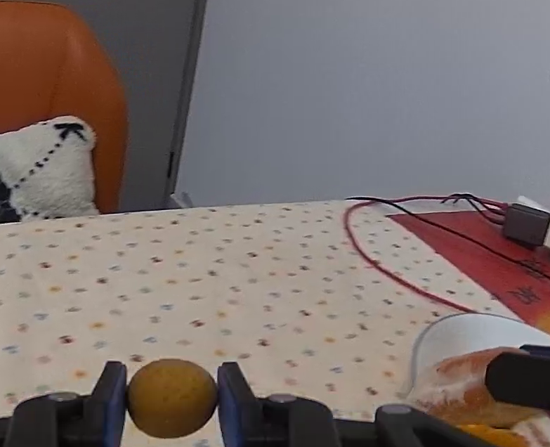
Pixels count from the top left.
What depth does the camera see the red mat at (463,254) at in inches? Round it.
Somewhere near 23 inches.

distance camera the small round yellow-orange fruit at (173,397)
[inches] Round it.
Looks like 5 inches.

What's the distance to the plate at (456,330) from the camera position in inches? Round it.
Its depth is about 14 inches.

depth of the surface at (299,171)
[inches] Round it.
Its depth is about 59 inches.

